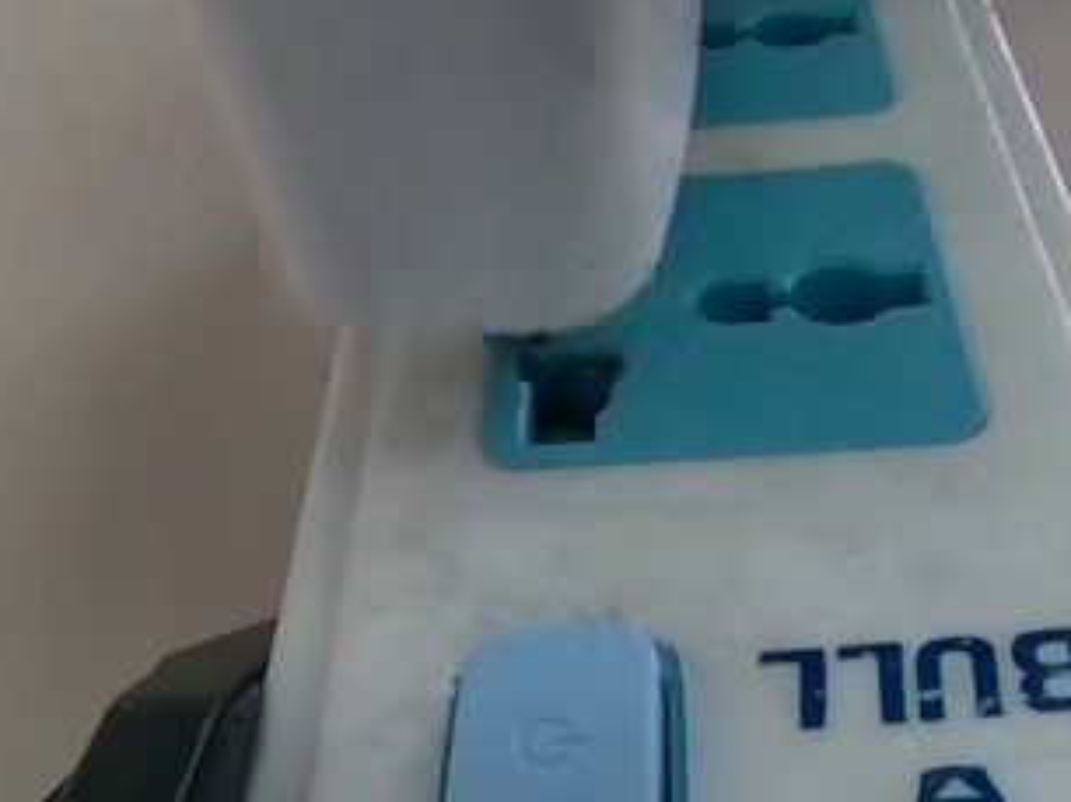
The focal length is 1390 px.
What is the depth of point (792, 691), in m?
0.074
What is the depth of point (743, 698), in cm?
7.4
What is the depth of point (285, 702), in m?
0.077
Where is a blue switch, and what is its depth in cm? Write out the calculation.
Location: (561, 779)
Endpoints: (446, 789), (670, 789)
Size in pixels = 670 - 446 = 224 px
True size ≈ 1.1 cm
Distance = focal length * true size / size in pixels = 1390 * 1.1 / 224 = 6.8 cm
